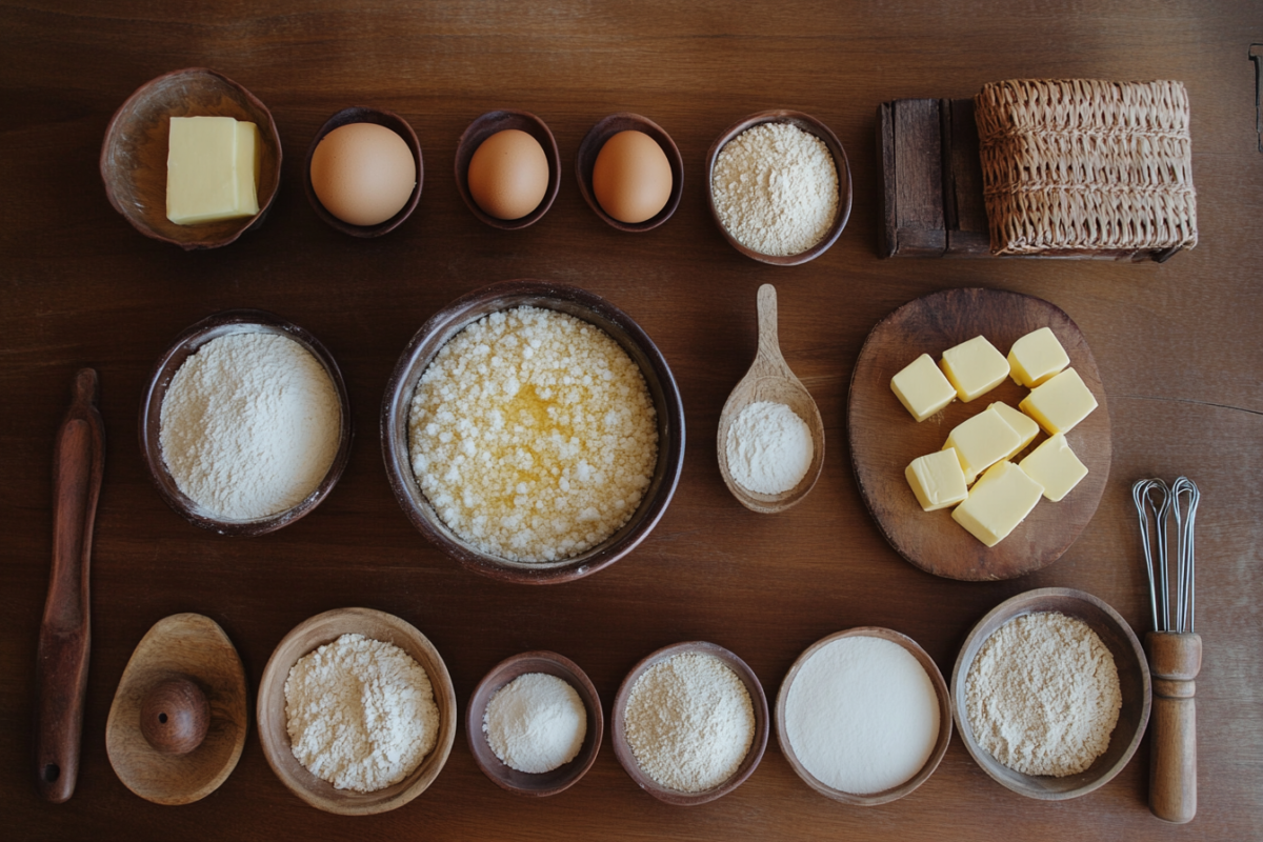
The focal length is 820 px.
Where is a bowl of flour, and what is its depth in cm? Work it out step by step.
Location: (244, 423)
Edge pixels: (232, 534), (257, 309)
Apparent span = √((257 − 232)² + (534 − 309)²) = 226 px
Real span ≈ 13.3 cm
Distance from the camera = focal length × real span / apparent span = 820 × 13.3 / 226 = 48.3 cm
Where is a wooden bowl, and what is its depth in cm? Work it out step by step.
Location: (579, 311)
Edge pixels: (399, 361), (672, 493)
Apparent span = √((672 − 399)² + (493 − 361)²) = 303 px
Real span ≈ 17.2 cm
Distance from the camera = focal length × real span / apparent span = 820 × 17.2 / 303 = 46.5 cm
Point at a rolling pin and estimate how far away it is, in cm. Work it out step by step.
Location: (69, 596)
Edge pixels: (51, 801), (84, 368)
Apparent span = √((84 − 51)² + (801 − 368)²) = 434 px
Real span ≈ 26.8 cm
Distance from the camera = focal length × real span / apparent span = 820 × 26.8 / 434 = 50.6 cm
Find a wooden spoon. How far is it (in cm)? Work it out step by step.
Location: (770, 391)
Edge pixels: (768, 284), (773, 512)
Apparent span = √((773 − 768)² + (512 − 284)²) = 228 px
Real span ≈ 14.2 cm
Distance from the camera = focal length × real span / apparent span = 820 × 14.2 / 228 = 51.1 cm
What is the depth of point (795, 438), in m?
0.50
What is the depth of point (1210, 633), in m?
0.53
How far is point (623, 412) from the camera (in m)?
0.49
